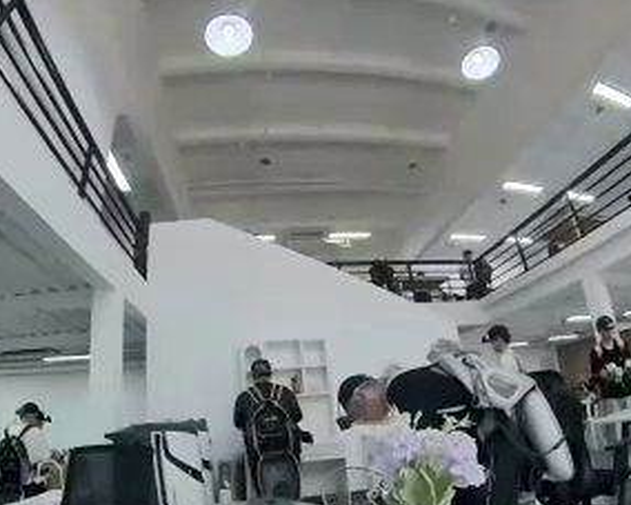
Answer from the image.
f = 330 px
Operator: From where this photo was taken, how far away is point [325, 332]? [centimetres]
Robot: 408.2 centimetres.
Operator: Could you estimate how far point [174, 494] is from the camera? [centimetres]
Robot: 189.8 centimetres.
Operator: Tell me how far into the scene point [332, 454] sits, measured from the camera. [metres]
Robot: 3.141 metres.
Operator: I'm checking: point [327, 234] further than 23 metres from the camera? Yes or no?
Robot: No.
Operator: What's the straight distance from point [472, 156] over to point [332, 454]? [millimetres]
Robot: 6749 millimetres.
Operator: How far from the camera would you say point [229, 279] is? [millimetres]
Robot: 4253 millimetres.
